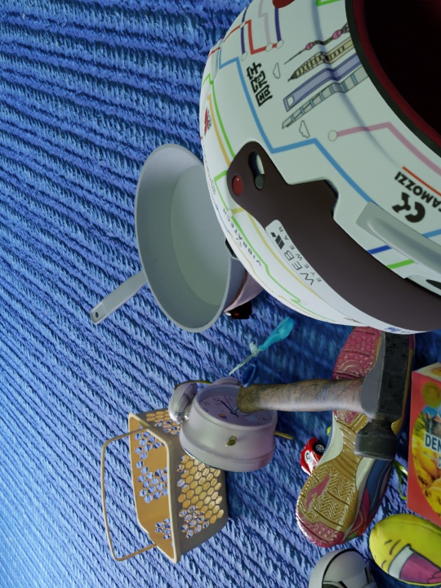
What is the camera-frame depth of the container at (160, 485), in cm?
102.7
